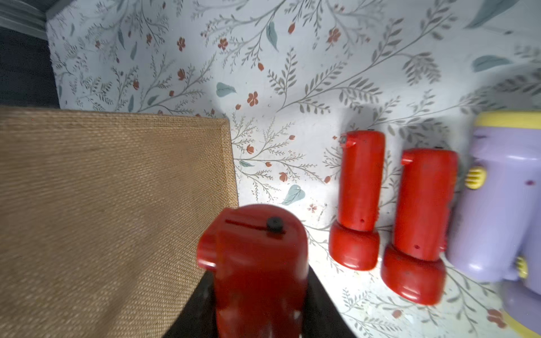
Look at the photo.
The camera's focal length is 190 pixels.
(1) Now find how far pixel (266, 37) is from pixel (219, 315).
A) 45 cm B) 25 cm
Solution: B)
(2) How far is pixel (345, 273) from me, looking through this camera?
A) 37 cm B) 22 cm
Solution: B)
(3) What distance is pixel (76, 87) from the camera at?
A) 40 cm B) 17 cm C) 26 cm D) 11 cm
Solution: A)
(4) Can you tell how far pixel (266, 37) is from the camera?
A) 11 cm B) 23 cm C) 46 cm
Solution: B)
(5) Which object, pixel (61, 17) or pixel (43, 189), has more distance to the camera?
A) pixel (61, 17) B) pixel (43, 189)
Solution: A)
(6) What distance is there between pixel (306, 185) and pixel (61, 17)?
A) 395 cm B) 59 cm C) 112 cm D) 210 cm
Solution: B)
